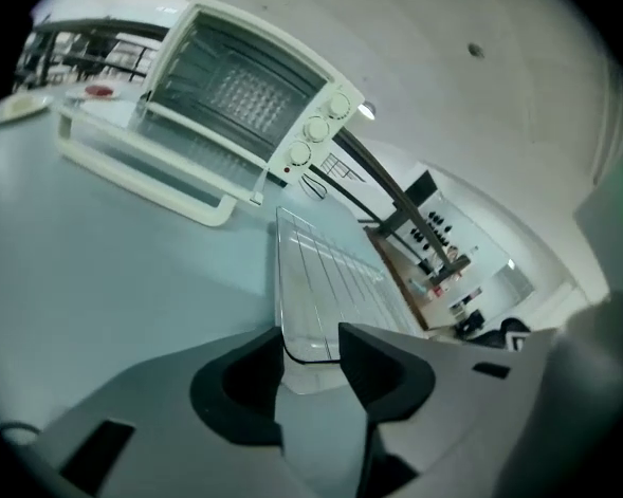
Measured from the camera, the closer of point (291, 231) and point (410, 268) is point (291, 231).
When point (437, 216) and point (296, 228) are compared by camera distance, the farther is point (437, 216).
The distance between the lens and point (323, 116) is 26cm.
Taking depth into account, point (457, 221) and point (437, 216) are 56cm apart.
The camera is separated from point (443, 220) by 349cm.
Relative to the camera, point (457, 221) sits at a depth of 321cm.
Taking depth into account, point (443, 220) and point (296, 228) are 482cm apart.
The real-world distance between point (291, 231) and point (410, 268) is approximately 97cm.
